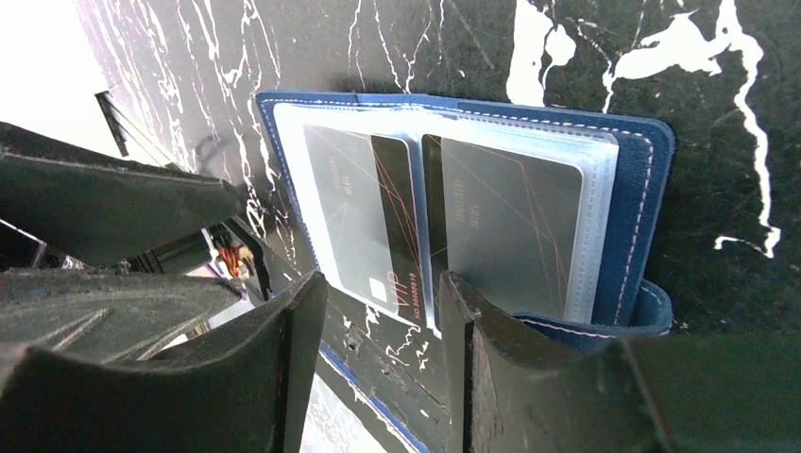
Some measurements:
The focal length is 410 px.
**Question:** Relative to the point where the closed fingertips meet, find the position of the thin credit card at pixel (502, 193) along the camera axes x right, y down, z forward. Give the answer in centimeters.
**Answer:** [3.7, -2.8, -3.2]

